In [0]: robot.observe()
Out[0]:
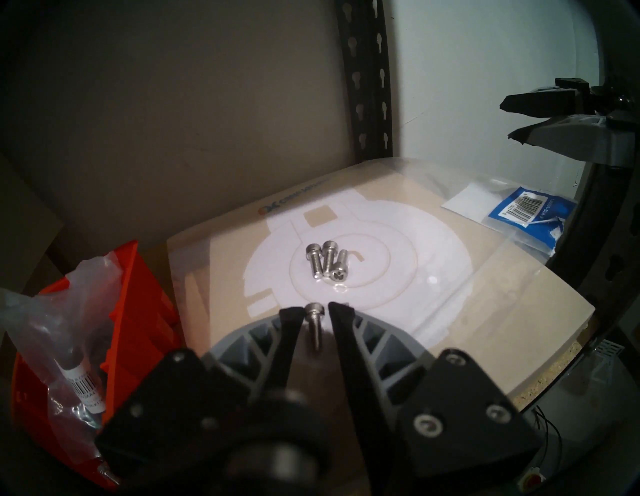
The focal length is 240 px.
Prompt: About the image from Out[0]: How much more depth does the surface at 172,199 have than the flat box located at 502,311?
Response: ~0.184 m.

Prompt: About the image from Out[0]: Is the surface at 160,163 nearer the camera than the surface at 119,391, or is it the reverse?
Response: The surface at 119,391.

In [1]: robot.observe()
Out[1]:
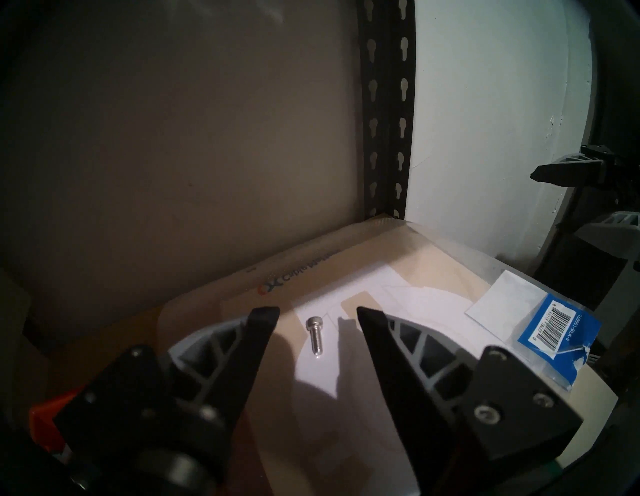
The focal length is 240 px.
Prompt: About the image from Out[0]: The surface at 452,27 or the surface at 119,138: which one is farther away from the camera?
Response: The surface at 452,27.

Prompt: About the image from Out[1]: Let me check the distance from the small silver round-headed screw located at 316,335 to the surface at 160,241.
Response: ~0.181 m.

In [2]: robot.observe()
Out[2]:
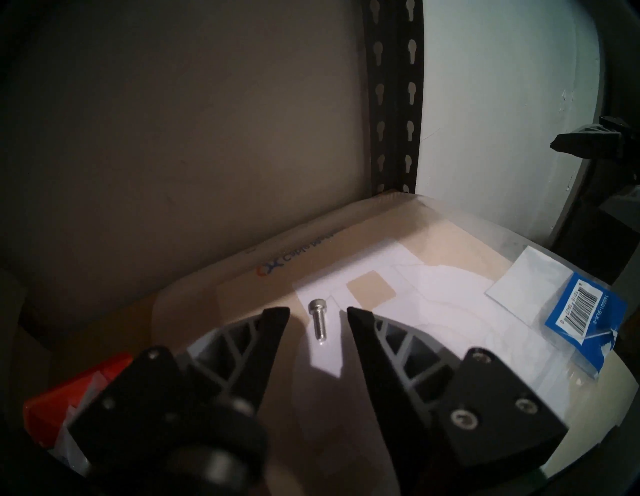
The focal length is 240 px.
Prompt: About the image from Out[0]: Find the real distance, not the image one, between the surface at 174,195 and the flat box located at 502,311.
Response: ~0.330 m.

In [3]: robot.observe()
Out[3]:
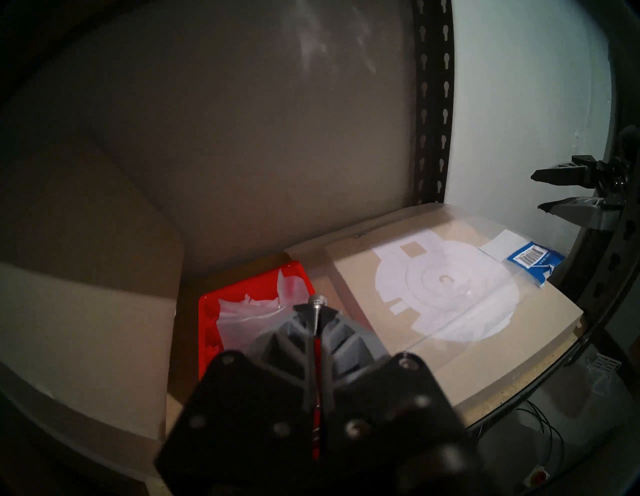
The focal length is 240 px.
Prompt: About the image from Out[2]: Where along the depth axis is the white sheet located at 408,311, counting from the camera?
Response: ~0.131 m.

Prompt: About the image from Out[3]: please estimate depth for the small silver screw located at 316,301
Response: ~0.131 m.

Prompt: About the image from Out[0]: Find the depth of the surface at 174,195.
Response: ~0.283 m.

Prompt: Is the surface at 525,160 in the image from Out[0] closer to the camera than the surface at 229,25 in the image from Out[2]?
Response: Nope.

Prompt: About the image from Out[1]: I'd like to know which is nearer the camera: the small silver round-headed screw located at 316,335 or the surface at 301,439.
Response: The surface at 301,439.

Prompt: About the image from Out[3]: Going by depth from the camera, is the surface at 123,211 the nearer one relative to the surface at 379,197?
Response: Yep.

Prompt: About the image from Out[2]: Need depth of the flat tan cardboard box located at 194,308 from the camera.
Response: ~0.160 m.

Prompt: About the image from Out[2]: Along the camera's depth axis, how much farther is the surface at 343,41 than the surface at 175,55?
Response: ~0.046 m.

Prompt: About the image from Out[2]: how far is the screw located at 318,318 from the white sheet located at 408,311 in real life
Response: ~0.050 m.

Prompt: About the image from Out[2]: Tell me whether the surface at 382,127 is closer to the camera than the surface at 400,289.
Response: Nope.

